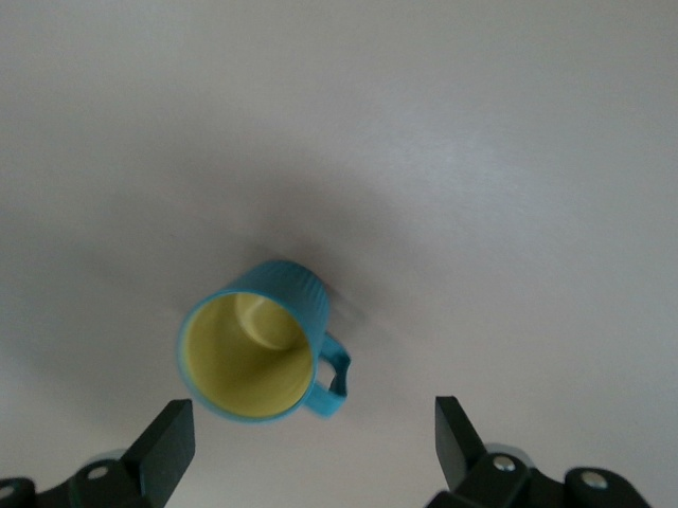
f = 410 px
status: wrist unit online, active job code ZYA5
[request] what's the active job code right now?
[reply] the active job code is ZYA5.
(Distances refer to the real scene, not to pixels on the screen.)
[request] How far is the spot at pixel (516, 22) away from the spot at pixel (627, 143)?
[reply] Approx. 11.1cm
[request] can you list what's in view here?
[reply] a blue mug with a yellow inside, two black gripper fingers, a plain pale surface
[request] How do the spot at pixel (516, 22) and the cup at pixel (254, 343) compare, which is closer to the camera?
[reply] The spot at pixel (516, 22)
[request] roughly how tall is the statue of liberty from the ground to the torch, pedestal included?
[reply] it's about 93 metres tall, or around 305 feet.
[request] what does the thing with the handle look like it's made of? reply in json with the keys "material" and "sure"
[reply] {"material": "ceramic", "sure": false}
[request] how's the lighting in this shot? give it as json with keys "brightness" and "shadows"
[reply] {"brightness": "dim", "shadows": "soft"}
